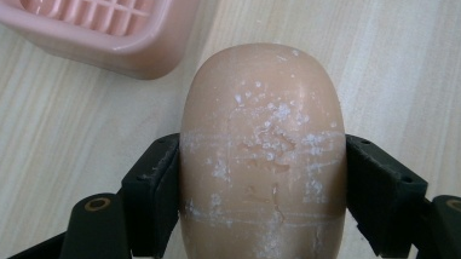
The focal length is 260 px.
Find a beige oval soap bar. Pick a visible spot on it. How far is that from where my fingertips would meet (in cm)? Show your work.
Where the fingertips would meet: pixel (259, 153), depth ≈ 11.4 cm
Beige oval soap bar: pixel (263, 138), depth ≈ 7.2 cm
Ahead = object depth − fingertip depth = 7.2 − 11.4 = -4.2 cm
Right of the fingertips ≈ -0.2 cm
Down from the fingertips ≈ -0.7 cm
Distance = √(ahead² + right² + down²) = √((-4.2)² + (-0.2)² + (-0.7)²) = 4.3 cm
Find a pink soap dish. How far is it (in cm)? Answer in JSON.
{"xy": [119, 29], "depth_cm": 11.8}
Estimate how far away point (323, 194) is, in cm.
7.5
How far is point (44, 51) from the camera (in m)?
0.140
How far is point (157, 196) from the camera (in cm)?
6.8
